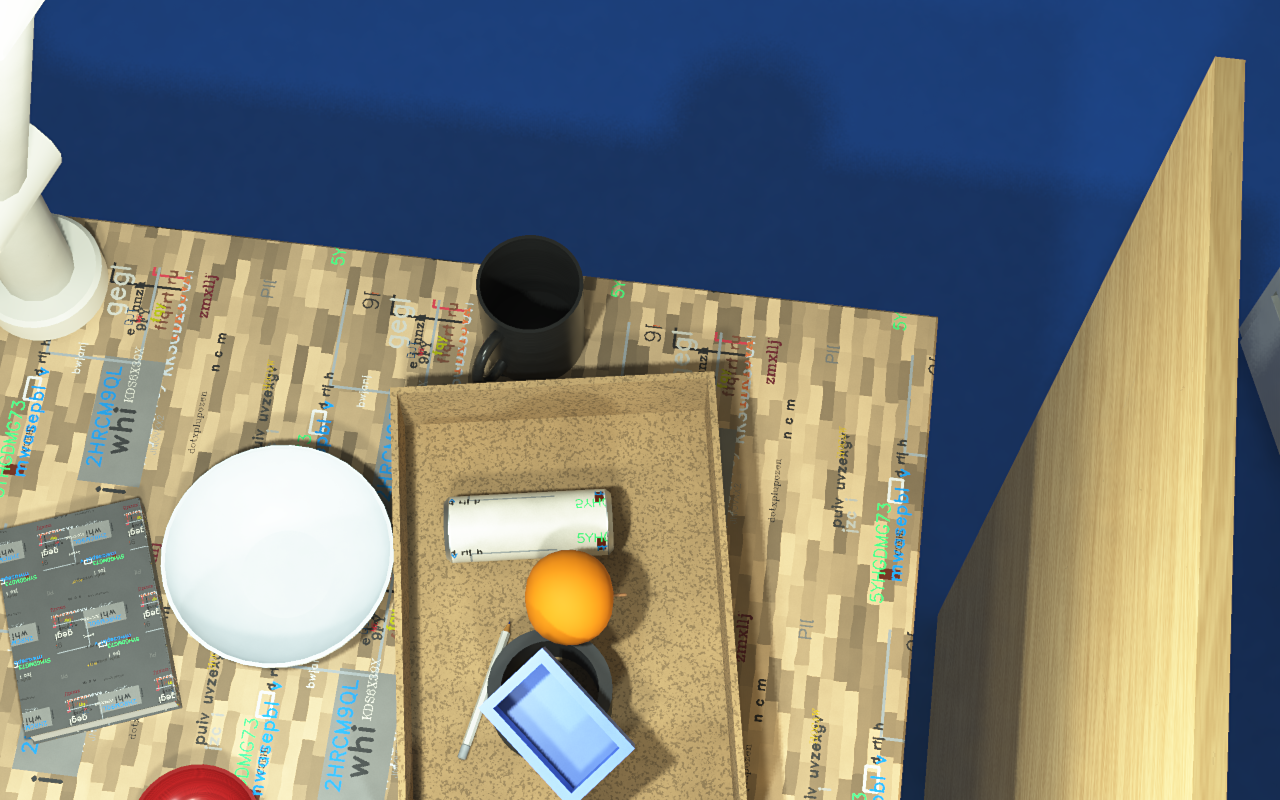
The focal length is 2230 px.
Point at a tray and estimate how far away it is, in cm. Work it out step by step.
Location: (557, 726)
Endpoints: (511, 677), (603, 777)
Apparent span = sqrt((603 - 511)^2 + (777 - 677)^2) = 136 px
True span: about 10.1 cm
Depth = focal length * true span / apparent span = 2230 * 10.1 / 136 = 165.6 cm
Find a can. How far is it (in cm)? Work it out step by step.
Location: (527, 525)
Endpoints: (444, 530), (612, 521)
Apparent span = sqrt((612 - 444)^2 + (530 - 521)^2) = 168 px
True span: about 13.3 cm
Depth = focal length * true span / apparent span = 2230 * 13.3 / 168 = 176.5 cm
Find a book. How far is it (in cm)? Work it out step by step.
Location: (86, 621)
Endpoints: (65, 515), (104, 726)
Apparent span = sqrt((104 - 65)^2 + (726 - 515)^2) = 215 px
True span: about 17.6 cm
Depth = focal length * true span / apparent span = 2230 * 17.6 / 215 = 182.5 cm
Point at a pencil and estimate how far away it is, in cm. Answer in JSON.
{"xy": [481, 698], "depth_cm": 175.9}
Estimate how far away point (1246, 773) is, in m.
2.671
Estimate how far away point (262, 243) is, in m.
1.911
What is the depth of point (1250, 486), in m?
2.804
